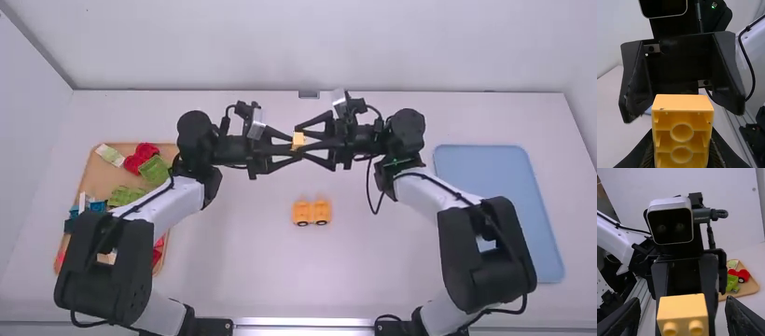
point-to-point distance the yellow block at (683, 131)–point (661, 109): 1.9 centimetres.
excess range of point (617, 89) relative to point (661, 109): 59.3 centimetres.
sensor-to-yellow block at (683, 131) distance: 7.6 centimetres.
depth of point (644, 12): 12.8 centimetres.
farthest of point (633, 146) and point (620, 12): Point (620, 12).
